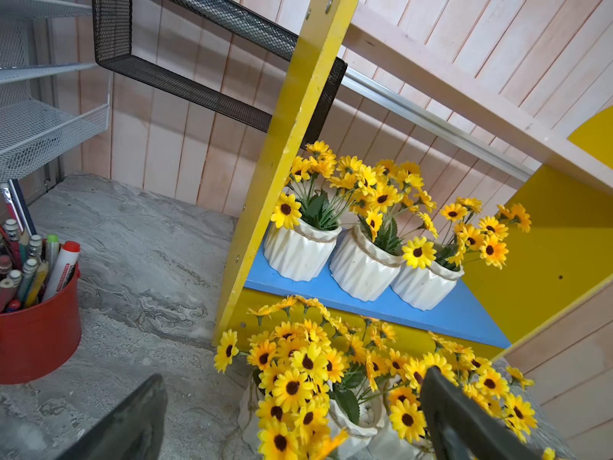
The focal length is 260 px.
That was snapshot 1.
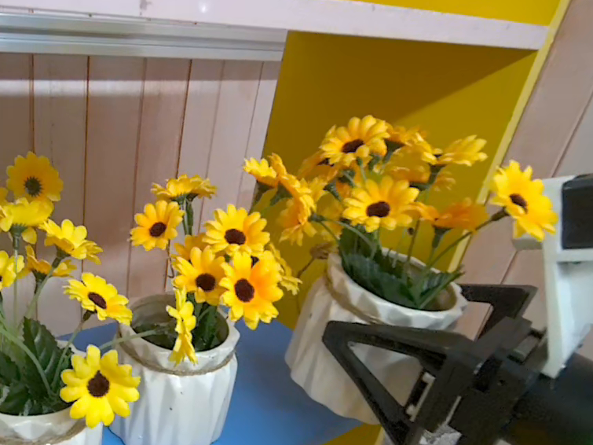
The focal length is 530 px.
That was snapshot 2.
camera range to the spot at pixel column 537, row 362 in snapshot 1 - 70.5cm
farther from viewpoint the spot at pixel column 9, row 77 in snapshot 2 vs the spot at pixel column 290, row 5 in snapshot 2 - The spot at pixel column 9, row 77 in snapshot 2
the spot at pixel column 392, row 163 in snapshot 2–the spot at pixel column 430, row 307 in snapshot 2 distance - 8.5cm
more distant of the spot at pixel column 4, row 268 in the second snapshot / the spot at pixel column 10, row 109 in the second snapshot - The spot at pixel column 10, row 109 in the second snapshot
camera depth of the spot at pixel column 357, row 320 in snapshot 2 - 34.9cm
